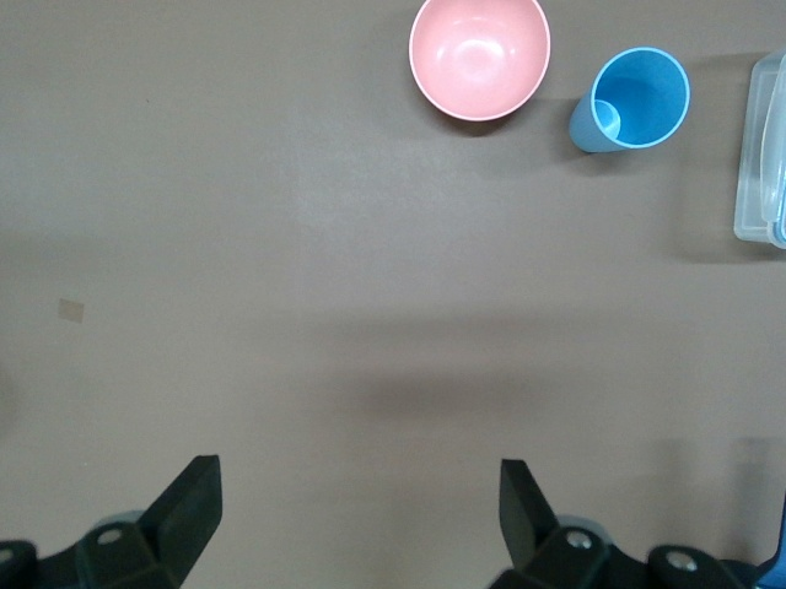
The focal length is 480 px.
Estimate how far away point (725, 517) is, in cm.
56.3
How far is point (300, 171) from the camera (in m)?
0.53
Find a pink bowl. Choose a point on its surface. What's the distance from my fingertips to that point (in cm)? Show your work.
Where the fingertips would meet: pixel (364, 469), depth ≈ 16.4 cm
Pink bowl: pixel (479, 55), depth ≈ 49.6 cm
Forward = object depth − fingertip depth = 49.6 − 16.4 = 33.2 cm
Right of the fingertips ≈ 9.8 cm
Down from the fingertips ≈ -31.3 cm
Distance = √(forward² + right² + down²) = √(33.2² + 9.8² + (-31.3)²) = 46.7 cm
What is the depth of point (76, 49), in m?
0.52
